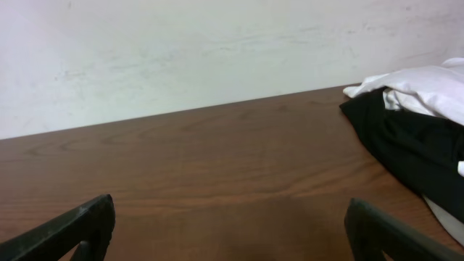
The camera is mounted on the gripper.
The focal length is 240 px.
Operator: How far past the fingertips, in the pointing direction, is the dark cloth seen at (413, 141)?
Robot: 0.198 meters along the approach axis.
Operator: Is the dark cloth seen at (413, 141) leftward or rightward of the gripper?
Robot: I'd say right.
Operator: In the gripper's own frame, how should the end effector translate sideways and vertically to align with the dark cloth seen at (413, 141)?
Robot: You'd move 0.236 meters right and 0.068 meters down.
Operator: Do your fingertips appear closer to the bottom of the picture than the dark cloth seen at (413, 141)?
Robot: Yes.
